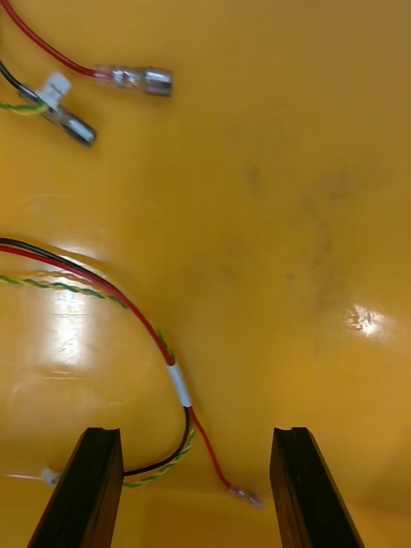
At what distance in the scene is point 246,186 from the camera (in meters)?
0.110

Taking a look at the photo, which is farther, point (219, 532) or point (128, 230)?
point (219, 532)

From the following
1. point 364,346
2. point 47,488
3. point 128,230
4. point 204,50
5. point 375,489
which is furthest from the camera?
point 375,489

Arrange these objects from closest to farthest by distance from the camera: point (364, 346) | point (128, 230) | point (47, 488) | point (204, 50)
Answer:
point (204, 50)
point (128, 230)
point (364, 346)
point (47, 488)

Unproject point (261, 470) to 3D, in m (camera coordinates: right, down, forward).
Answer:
(0.033, 0.101, 0.172)

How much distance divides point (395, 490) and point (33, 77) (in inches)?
9.93

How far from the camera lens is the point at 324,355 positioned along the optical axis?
0.142 metres

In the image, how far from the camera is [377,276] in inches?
5.01

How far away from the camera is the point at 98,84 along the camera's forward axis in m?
0.096

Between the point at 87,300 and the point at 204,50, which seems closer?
the point at 204,50

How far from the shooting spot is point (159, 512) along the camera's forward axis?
0.549 ft

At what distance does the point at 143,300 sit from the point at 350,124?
0.091m

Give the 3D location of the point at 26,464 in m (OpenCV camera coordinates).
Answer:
(-0.083, 0.092, 0.162)

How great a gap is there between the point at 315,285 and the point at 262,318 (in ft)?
0.077

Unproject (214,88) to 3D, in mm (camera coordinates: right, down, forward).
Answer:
(5, -54, 98)

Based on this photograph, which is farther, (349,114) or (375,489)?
(375,489)

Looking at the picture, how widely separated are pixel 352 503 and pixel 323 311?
0.134 meters

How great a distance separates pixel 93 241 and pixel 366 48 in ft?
0.333

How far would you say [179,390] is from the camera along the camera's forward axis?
139 millimetres

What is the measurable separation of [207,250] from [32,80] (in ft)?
0.239

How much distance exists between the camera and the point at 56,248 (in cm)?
11.6

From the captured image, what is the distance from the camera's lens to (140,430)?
0.155m

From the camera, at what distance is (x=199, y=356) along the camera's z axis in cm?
13.9
